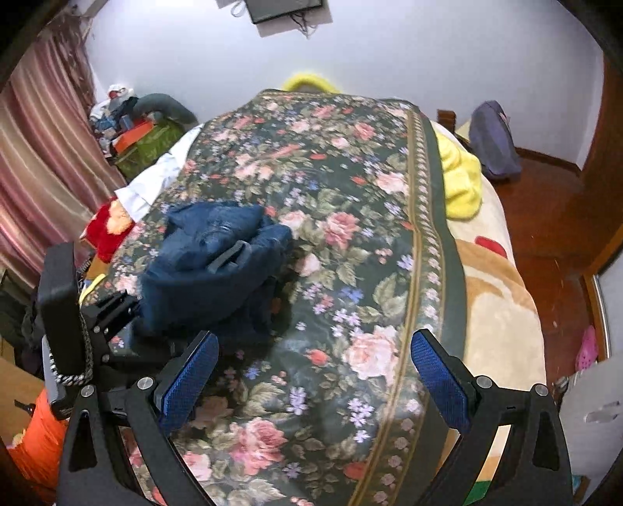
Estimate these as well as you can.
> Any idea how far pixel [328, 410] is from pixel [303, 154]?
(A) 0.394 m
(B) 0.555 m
A
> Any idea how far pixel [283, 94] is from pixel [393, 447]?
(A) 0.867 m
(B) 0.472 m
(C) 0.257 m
A
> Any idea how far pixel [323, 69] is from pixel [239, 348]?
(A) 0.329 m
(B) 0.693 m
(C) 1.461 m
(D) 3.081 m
C
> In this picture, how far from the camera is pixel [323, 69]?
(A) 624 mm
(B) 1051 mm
B
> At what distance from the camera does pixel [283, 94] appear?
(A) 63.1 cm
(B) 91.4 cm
A
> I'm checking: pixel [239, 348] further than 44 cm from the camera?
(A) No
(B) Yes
A
